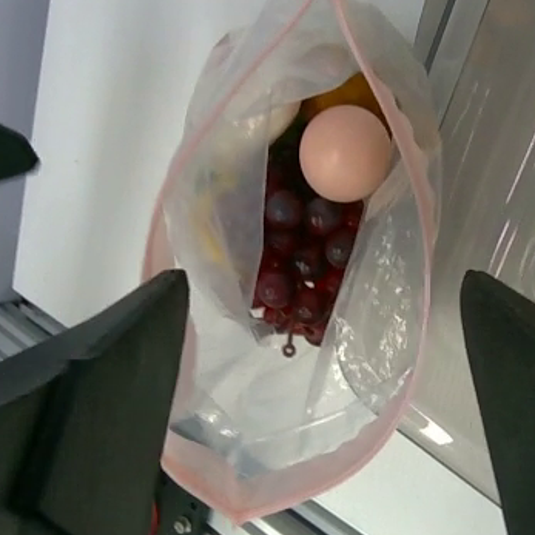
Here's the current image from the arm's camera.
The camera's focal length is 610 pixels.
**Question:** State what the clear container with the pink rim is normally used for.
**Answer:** It is a plastic bag, used for holding and carrying things.

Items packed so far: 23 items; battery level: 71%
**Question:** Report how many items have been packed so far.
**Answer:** 23 items

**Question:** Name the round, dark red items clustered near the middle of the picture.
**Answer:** a bunch of grapes

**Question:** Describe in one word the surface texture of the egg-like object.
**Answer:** smooth

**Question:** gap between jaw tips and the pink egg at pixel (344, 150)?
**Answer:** 6.1 in

